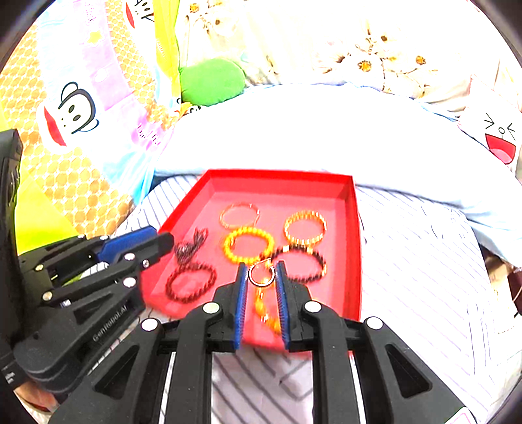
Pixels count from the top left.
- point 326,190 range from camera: 30 centimeters.
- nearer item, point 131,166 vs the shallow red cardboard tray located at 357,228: The shallow red cardboard tray located at 357,228.
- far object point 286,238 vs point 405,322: Point 286,238.
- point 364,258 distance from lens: 22 centimeters.
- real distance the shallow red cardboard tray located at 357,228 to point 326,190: 11 centimeters.
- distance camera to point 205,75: 76 centimeters.
